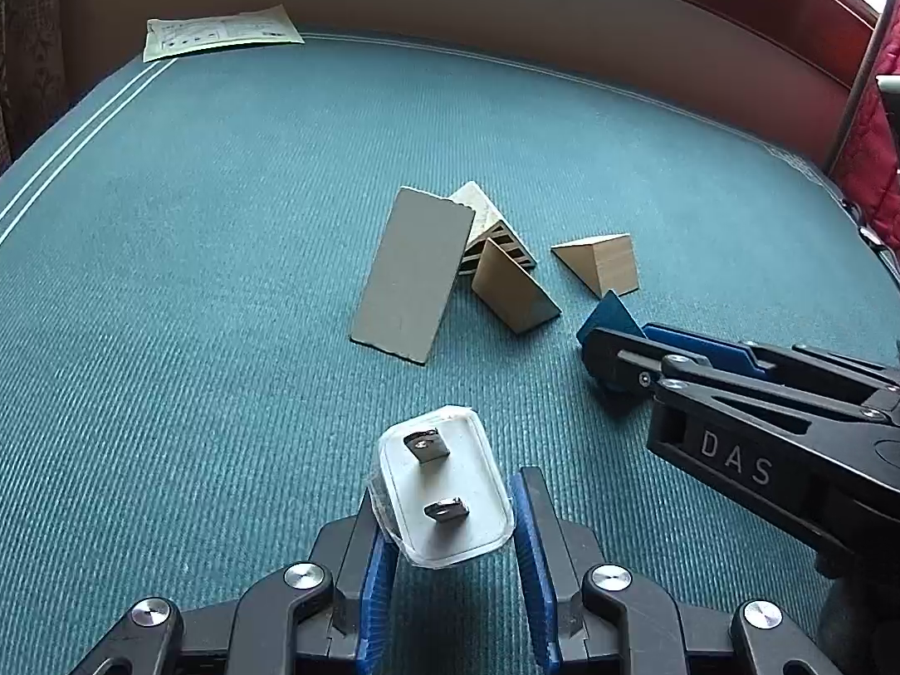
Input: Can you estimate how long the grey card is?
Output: About 5.9 centimetres.
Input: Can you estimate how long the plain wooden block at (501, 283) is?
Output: About 3.5 centimetres.
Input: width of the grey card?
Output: About 2.9 centimetres.
